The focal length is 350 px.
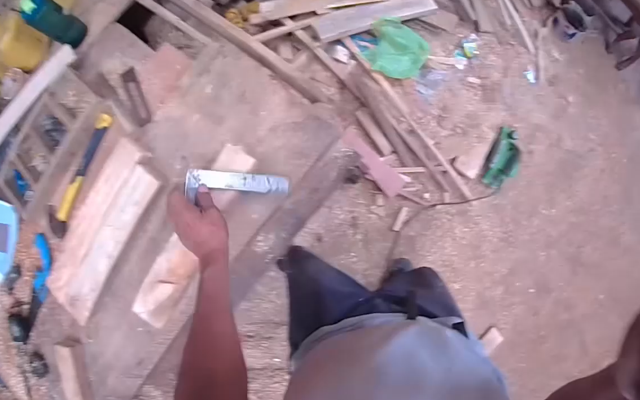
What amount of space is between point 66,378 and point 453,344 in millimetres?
933

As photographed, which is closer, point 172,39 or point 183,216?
point 183,216

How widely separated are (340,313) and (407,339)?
0.942 feet

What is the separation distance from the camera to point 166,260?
63.3 centimetres

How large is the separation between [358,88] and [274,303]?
0.954 metres

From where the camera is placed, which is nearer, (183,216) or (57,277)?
(183,216)

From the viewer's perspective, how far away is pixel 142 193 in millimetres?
636

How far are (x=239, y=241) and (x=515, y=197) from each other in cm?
125.3

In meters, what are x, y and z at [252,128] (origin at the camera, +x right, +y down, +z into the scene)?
(-0.139, -0.150, 0.701)

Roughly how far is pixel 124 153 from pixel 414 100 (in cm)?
101.7

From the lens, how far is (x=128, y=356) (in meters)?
0.691

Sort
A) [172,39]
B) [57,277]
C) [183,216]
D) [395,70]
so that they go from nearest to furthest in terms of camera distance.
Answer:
[183,216], [57,277], [172,39], [395,70]

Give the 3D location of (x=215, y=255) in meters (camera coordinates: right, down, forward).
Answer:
(-0.160, 0.082, 0.506)

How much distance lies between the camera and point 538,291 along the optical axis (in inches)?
52.95

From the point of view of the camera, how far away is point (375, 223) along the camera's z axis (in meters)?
1.451

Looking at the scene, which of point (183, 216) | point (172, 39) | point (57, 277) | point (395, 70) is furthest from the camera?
point (395, 70)

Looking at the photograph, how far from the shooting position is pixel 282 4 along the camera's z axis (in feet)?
3.440

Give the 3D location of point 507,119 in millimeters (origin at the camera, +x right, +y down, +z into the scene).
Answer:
(842, -388, 1379)

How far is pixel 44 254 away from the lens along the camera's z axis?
0.687 meters

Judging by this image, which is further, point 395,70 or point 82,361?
point 395,70

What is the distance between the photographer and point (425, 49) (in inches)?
45.91

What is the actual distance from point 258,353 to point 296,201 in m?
0.806

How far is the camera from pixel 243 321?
54.36 inches
